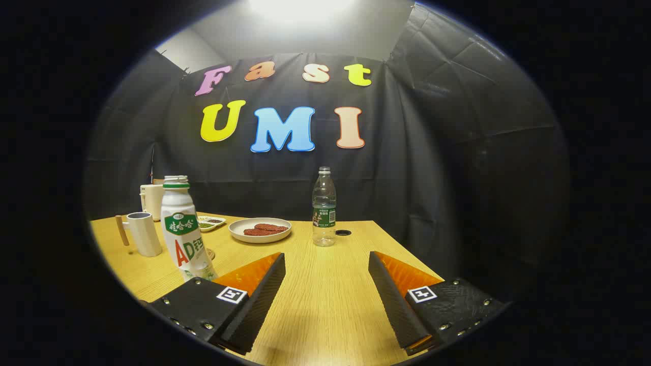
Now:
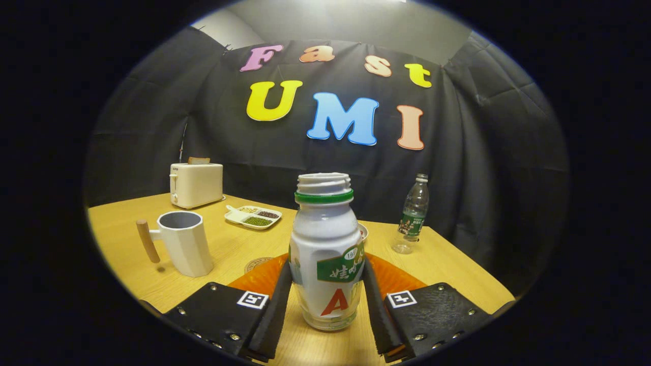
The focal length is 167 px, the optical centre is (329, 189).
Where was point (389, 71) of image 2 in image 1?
[327, 77]
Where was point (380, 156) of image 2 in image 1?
[320, 159]
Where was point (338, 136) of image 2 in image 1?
[278, 147]
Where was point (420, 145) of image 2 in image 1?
[360, 143]
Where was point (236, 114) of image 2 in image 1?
[192, 137]
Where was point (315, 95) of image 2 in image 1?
[256, 112]
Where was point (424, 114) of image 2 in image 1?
[363, 112]
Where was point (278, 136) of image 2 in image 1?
[228, 153]
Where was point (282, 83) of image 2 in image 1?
[228, 104]
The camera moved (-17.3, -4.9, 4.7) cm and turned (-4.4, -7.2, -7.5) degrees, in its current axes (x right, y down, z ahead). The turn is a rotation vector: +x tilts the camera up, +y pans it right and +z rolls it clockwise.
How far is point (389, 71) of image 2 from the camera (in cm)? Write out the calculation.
In image 1: (327, 77)
Lens distortion: too large to triangulate
Estimated depth: about 70.4 cm
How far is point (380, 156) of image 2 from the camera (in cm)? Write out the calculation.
In image 1: (320, 159)
Lens distortion: too large to triangulate
Estimated depth: about 78.6 cm
